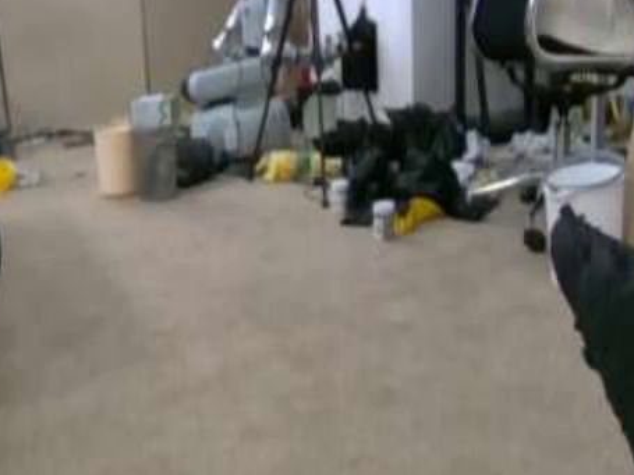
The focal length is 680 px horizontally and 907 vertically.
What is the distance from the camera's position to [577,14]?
2200mm

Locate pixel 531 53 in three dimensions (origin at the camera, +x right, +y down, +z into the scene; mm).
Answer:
(663, -435, 2249)

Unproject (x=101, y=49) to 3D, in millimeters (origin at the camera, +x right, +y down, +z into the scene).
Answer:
(-1800, -1177, 5466)

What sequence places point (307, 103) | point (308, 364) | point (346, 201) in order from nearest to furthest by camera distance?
point (308, 364) < point (346, 201) < point (307, 103)

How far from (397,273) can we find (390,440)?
0.839m

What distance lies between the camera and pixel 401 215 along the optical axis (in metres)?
2.489

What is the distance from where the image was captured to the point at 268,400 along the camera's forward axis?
1.430 m

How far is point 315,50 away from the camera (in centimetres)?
405.0

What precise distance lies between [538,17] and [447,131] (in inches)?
53.99

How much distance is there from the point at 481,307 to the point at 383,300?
10.02 inches

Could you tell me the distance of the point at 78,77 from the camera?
5377 millimetres

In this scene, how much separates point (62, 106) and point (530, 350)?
15.149 feet

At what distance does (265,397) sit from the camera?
4.734ft

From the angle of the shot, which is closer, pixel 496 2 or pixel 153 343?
pixel 153 343

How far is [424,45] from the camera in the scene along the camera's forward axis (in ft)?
13.221

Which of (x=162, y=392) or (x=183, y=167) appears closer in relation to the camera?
(x=162, y=392)

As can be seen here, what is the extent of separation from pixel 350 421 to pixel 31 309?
3.638ft

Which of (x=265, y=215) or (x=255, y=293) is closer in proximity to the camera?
(x=255, y=293)

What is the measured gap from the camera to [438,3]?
4.024 metres

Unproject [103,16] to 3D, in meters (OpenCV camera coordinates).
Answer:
(-1.772, -1.382, 5.453)

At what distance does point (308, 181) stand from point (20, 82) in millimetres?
3025

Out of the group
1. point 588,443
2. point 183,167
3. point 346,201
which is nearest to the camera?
point 588,443

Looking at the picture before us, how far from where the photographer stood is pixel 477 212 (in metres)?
2.578
